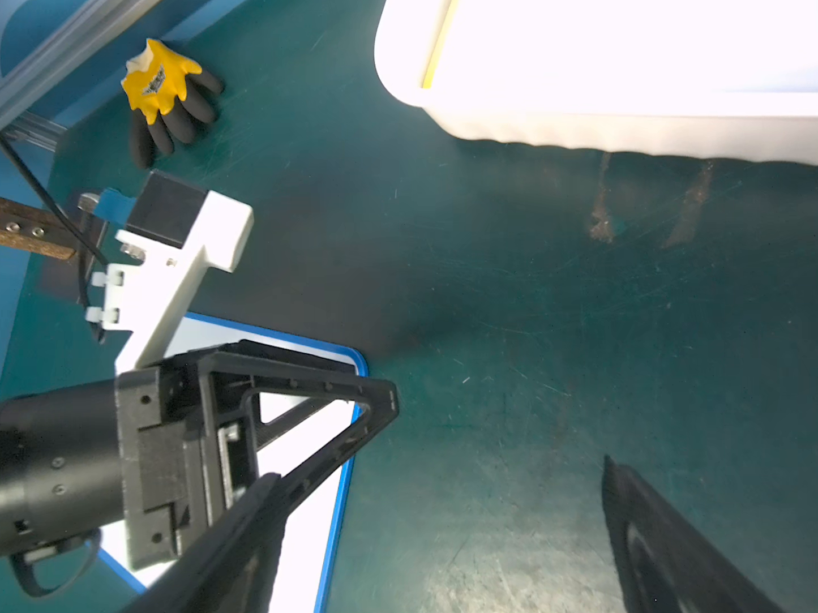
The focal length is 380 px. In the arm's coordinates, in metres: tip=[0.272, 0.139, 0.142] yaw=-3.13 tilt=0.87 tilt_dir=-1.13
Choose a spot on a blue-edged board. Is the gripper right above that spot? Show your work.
Blue-edged board: at (301, 586)
Going straight down, the gripper lands at: (543, 452)
Error right in the picture: about -0.165 m
Error up in the picture: about -0.085 m
Picture right, in the arm's axes = (cos(yaw), sin(yaw)) = (cos(-3.13), sin(-3.13)) = (-1.000, -0.012)
Picture up, in the arm's axes = (-sin(yaw), cos(yaw)) = (0.012, -1.000)
Move = error right * picture right + error up * picture up = -0.165 * (-1.000, -0.012) + (-0.085) * (0.012, -1.000) = (0.164, 0.087) m
Target = tip + move = (0.272, 0.139) + (0.164, 0.087) = (0.436, 0.226) m
Distance to move = sqrt(0.164^2 + 0.087^2) = 0.186 m
Lined up (within 0.02 m)? 0.186 >= 0.02, so no
